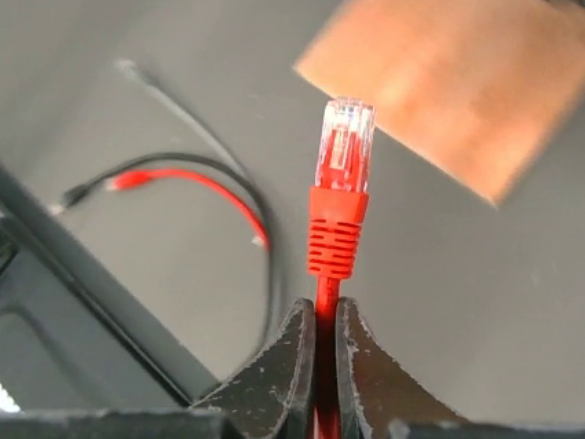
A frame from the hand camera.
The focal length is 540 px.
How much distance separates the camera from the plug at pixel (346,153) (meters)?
0.130m

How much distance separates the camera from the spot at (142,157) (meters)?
0.564m

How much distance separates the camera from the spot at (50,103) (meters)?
0.622m

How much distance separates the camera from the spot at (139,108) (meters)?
0.580m

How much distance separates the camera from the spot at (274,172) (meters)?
0.514m

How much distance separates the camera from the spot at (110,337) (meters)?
0.529m

